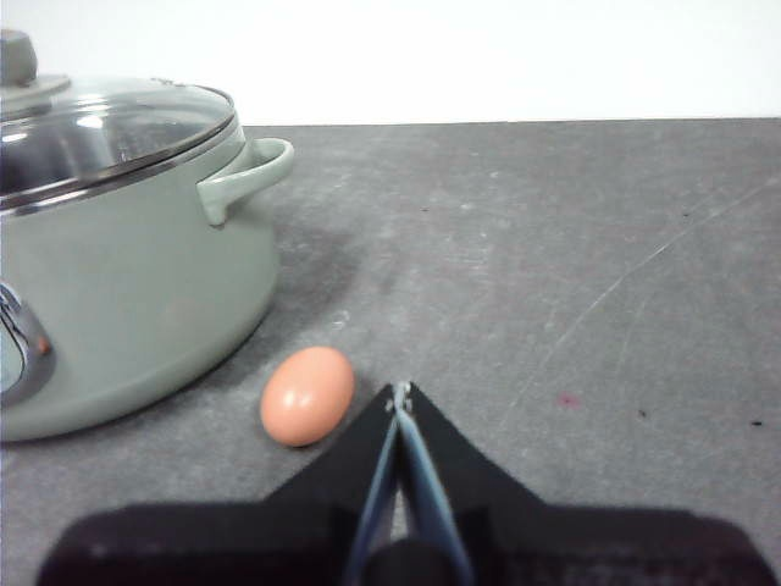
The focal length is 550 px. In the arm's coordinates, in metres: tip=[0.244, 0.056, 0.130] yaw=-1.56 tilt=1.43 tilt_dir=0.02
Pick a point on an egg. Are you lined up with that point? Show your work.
Egg: at (308, 393)
Where the gripper would land if lowered vertically: below the picture
Offset right in the picture ≈ -0.051 m
Offset up in the picture ≈ 0.112 m
Picture right, in the arm's axes = (cos(yaw), sin(yaw)) = (cos(-1.56), sin(-1.56)) = (0.011, -1.000)
Picture up, in the arm's axes = (-sin(yaw), cos(yaw)) = (1.000, 0.011)
Move = offset right × picture right + offset up × picture up = -0.051 × (0.011, -1.000) + 0.112 × (1.000, 0.011) = (0.111, 0.052) m
Target = tip + move = (0.244, 0.056) + (0.111, 0.052) = (0.355, 0.108) m
Length of the move = √(0.111² + 0.052²) = 0.123 m
Lined up (within 0.02 m)? 0.123 ≥ 0.02, so no
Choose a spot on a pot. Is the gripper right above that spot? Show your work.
Pot: at (123, 307)
Where the gripper would land if lowered vertically: below the picture
Offset right in the picture ≈ -0.136 m
Offset up in the picture ≈ 0.125 m
Picture right, in the arm's axes = (cos(yaw), sin(yaw)) = (cos(-1.56), sin(-1.56)) = (0.011, -1.000)
Picture up, in the arm's axes = (-sin(yaw), cos(yaw)) = (1.000, 0.011)
Move = offset right × picture right + offset up × picture up = -0.136 × (0.011, -1.000) + 0.125 × (1.000, 0.011) = (0.124, 0.137) m
Target = tip + move = (0.244, 0.056) + (0.124, 0.137) = (0.368, 0.193) m
Length of the move = √(0.124² + 0.137²) = 0.185 m
Lined up (within 0.02 m)? 0.185 ≥ 0.02, so no
